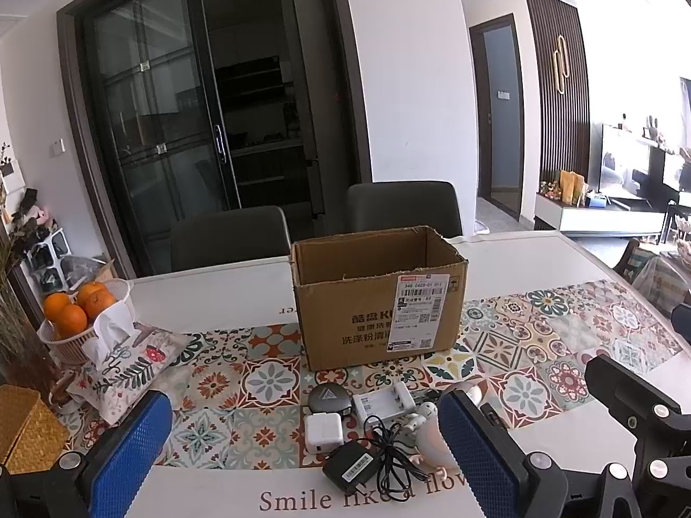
Photographed from the same distance, which would take up more pixels in the image, the cardboard box located at 377,296 or the white charger cube located at 324,429?
Answer: The cardboard box.
Suppose the white charger cube located at 324,429 exactly fills one box and the cardboard box located at 377,296 exactly fills another. Which box holds the white charger cube located at 324,429, the smaller box or the bigger box?
Answer: The smaller box.
